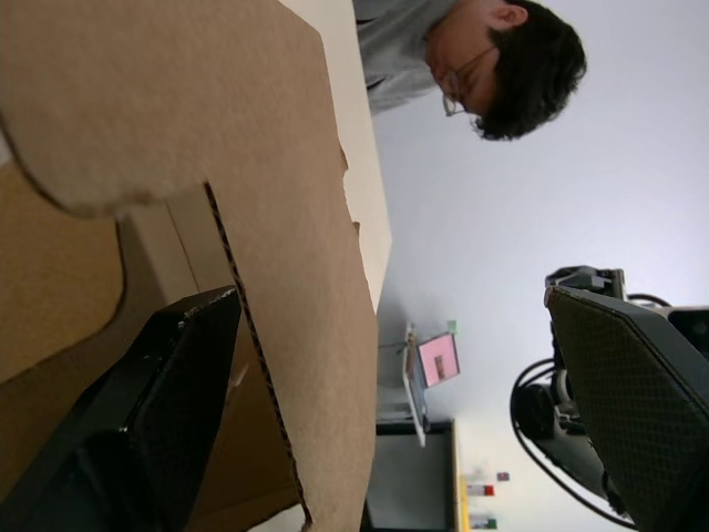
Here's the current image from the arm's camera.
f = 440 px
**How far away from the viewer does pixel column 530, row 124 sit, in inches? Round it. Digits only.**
34

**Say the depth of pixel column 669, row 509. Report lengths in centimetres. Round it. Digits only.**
6

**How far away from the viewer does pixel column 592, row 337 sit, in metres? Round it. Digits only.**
0.08

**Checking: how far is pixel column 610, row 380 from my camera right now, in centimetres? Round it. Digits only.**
8

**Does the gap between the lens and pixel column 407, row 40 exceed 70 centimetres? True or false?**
True.

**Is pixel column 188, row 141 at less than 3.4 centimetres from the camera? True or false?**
False.

